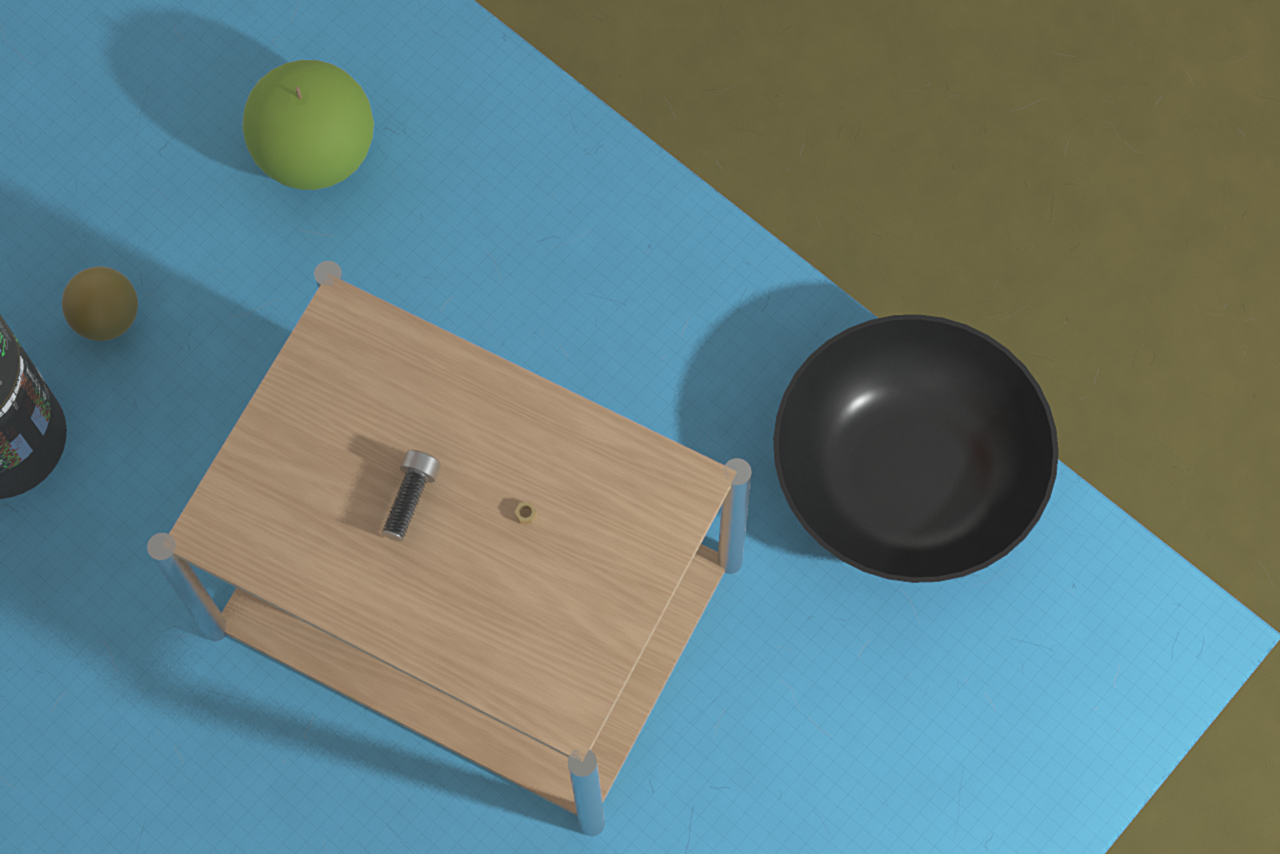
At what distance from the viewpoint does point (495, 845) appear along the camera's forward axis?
1.327 m

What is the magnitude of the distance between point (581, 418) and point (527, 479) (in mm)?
42

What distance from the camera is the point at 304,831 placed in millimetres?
1331

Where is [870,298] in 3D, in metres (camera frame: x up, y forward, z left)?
(0.113, 2.163, -0.202)

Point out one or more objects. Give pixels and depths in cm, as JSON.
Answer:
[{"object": "nut", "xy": [522, 507], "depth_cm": 122.4}, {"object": "bolt", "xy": [410, 491], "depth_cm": 121.6}]

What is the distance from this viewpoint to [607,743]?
1.339 metres

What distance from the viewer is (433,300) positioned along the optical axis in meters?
1.436

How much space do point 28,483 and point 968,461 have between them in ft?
1.742

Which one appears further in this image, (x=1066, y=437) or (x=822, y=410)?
(x=1066, y=437)

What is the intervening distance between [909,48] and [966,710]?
103.0cm

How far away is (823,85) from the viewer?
2235 mm

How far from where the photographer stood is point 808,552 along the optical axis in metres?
1.381

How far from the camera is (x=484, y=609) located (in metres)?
1.210

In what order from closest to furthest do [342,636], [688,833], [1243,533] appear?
[342,636] → [688,833] → [1243,533]

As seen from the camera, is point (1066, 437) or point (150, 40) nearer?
point (150, 40)

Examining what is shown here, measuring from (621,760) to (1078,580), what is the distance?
27.4cm

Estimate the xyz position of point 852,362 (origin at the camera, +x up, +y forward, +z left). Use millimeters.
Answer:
(36, 1391, -120)

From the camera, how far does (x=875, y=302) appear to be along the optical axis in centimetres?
216.2
